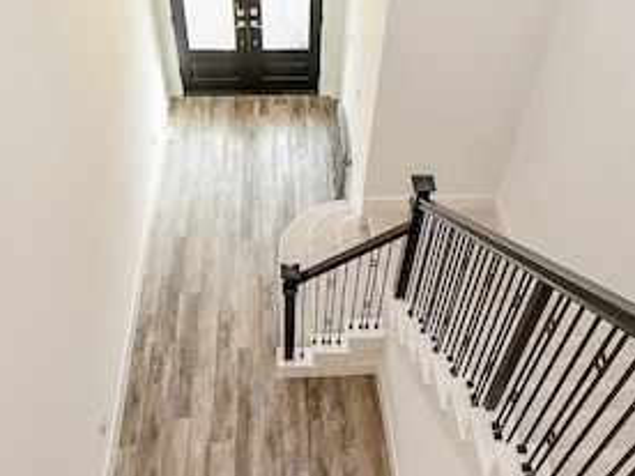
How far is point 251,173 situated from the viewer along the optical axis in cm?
645

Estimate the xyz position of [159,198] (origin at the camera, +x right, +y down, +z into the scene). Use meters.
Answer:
(-1.50, -0.37, 6.08)

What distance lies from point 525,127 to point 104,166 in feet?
9.49

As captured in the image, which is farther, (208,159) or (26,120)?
(208,159)

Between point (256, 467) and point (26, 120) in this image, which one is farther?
point (256, 467)

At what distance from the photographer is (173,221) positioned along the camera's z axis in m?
5.87

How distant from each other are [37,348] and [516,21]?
3.29m

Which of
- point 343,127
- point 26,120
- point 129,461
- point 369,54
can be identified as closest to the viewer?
point 26,120

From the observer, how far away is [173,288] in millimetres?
5266

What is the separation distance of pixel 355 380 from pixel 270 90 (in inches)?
159

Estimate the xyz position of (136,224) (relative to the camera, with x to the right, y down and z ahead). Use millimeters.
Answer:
(-1489, -110, 5258)

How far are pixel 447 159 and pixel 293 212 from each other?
171 cm

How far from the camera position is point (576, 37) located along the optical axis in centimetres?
391

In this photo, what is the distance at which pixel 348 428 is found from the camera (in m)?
4.36

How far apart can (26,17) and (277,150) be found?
13.0 feet

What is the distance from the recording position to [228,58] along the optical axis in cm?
722

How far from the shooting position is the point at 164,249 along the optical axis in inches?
220

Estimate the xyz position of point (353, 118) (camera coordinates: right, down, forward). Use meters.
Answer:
(0.31, -1.07, 5.87)

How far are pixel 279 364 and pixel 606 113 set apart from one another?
8.49 ft

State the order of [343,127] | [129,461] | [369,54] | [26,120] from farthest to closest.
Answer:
[343,127], [369,54], [129,461], [26,120]

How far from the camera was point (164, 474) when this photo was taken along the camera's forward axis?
159 inches

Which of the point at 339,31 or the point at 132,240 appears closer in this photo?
the point at 132,240

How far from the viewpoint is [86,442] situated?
11.6 ft
